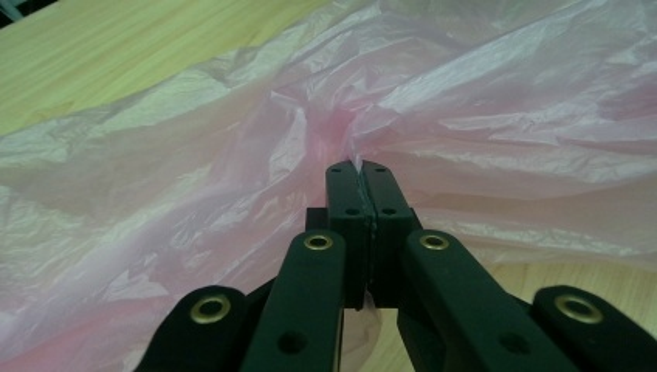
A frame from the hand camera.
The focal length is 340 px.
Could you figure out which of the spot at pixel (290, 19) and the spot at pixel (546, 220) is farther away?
the spot at pixel (290, 19)
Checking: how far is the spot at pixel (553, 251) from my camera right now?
11.9 centimeters
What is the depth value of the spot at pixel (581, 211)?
12.5 centimeters
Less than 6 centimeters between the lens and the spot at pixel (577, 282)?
no
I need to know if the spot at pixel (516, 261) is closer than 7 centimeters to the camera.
no
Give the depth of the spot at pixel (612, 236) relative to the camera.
12.0 centimeters
